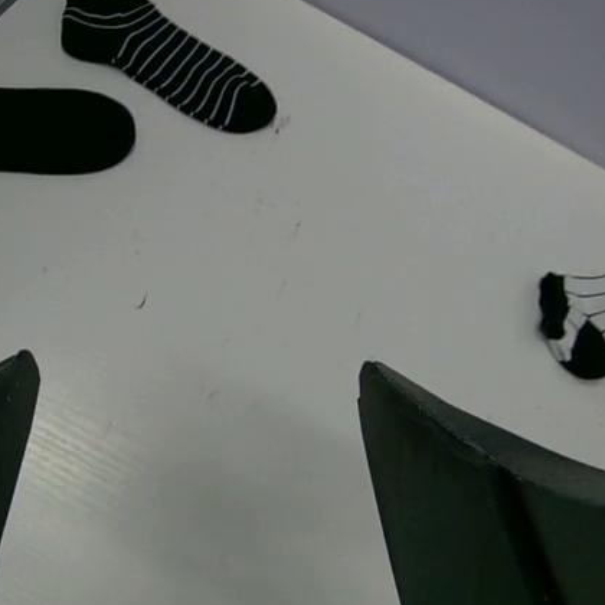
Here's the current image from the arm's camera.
(1) The sock seen at x=114, y=28 on the left side of the tool?
Solution: yes
(2) Would the gripper still be short of the sock seen at x=114, y=28 after advancing 500 millimeters in the direction it points?
Solution: no
